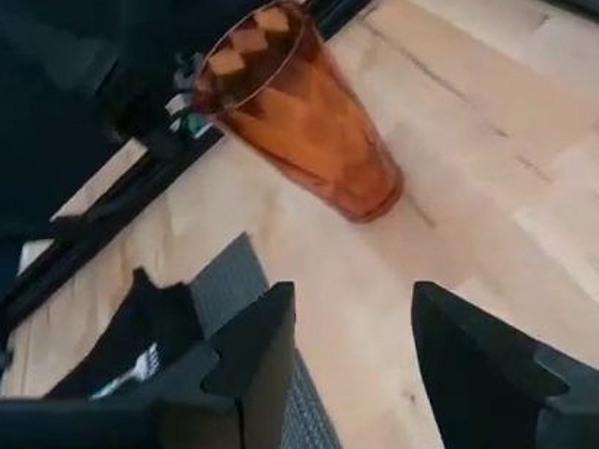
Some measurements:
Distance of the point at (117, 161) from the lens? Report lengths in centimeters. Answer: 73.1 centimeters.
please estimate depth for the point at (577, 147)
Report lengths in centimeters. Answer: 30.1 centimeters.
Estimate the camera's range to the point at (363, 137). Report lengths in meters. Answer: 0.327 meters.
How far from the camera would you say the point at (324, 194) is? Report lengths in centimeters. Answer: 35.2 centimeters.
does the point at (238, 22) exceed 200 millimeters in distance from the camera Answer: Yes.
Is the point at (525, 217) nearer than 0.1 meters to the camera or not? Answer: No.
